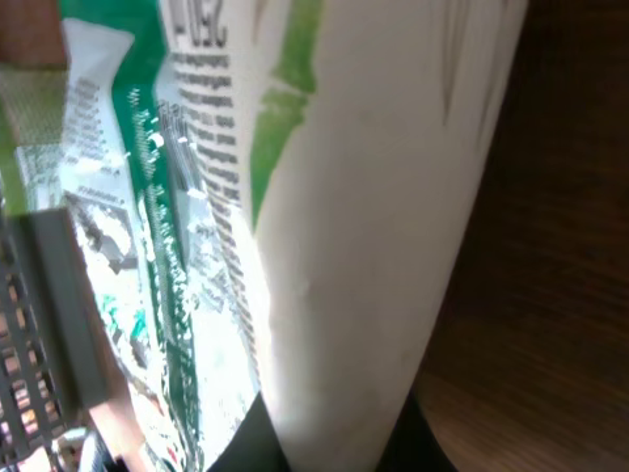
What's the camera's distance to the surface at (353, 43)? A rough figure will do. Answer: It's 5 centimeters away.
How far is the surface at (561, 116) to the surface at (254, 182)? A rough figure will do. Answer: Just about 5 centimeters.
I'm trying to figure out if the surface at (544, 223) or the surface at (104, 340) is closer to the camera. Which? Answer: Should be the surface at (544, 223).
